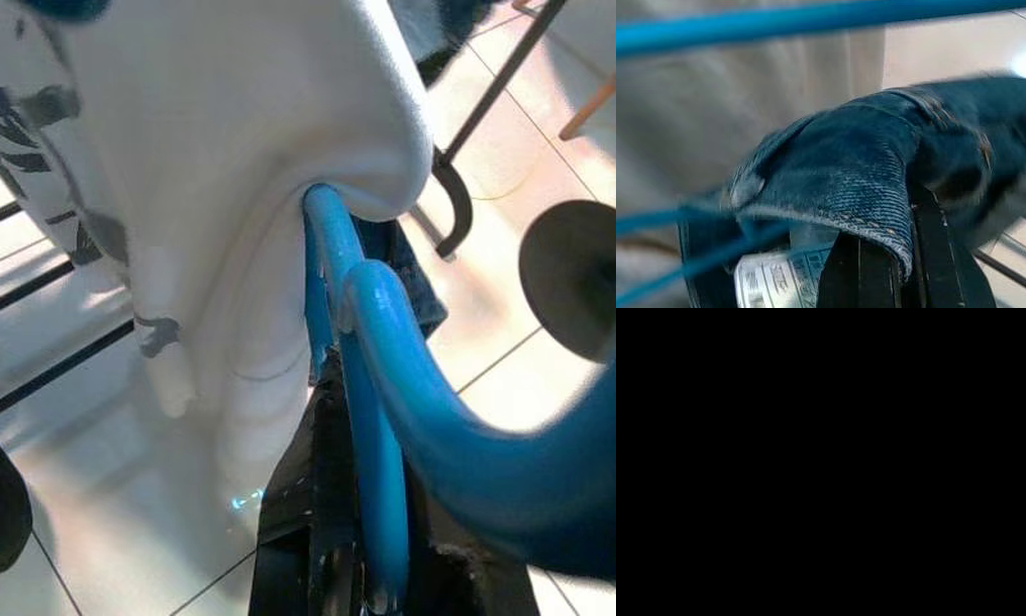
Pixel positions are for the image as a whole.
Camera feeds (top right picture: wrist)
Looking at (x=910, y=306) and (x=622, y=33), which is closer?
(x=910, y=306)

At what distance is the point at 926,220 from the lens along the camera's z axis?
80mm

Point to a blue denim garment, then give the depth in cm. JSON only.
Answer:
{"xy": [860, 172], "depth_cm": 8.4}

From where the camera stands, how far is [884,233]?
7.3 centimetres

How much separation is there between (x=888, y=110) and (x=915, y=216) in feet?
0.122

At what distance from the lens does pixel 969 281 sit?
71 millimetres

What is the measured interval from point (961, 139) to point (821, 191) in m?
0.059

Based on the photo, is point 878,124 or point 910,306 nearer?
point 910,306

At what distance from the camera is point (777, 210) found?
0.095 m

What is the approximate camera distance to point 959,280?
0.070m

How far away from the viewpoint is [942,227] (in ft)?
0.261

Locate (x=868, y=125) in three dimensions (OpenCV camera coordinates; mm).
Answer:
(12, -7, 102)

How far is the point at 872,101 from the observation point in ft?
0.380

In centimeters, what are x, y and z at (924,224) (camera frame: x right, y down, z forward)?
(2.0, 1.4, 8.0)

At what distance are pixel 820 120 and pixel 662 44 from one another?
4.4cm

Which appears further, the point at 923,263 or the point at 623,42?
the point at 623,42

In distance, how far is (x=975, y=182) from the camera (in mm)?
133

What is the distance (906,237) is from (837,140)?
3.4cm
